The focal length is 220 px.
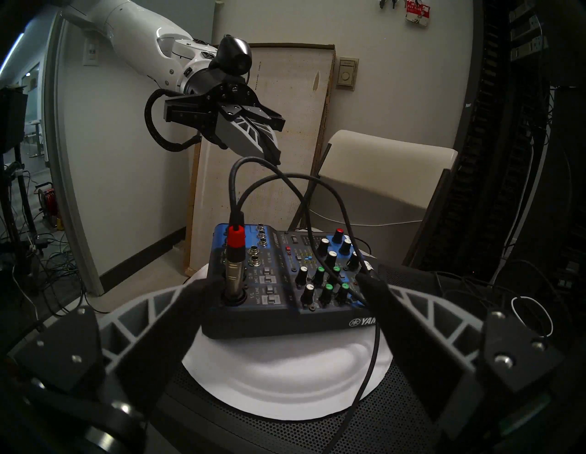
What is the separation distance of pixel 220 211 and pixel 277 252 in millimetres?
962

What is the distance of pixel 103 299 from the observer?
0.973 m

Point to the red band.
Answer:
(235, 237)

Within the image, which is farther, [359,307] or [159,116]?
[159,116]

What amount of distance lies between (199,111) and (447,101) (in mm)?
1081

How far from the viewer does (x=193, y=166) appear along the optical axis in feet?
3.715

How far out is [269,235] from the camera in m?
0.281

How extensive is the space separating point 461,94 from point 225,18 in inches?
47.66

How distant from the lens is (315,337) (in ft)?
0.689

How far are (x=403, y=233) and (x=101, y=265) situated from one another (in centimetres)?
155.4

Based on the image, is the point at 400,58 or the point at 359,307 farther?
the point at 400,58

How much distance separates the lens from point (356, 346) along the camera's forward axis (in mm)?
204

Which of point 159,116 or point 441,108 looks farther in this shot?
point 159,116

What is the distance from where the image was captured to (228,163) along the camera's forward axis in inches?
43.21

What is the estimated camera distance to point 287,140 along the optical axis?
1000mm

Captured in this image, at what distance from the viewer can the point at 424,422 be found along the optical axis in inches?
5.82

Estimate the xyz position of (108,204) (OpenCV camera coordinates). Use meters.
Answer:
(-0.873, -0.082, 0.968)

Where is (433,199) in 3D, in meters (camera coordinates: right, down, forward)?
(0.435, -0.066, 0.636)
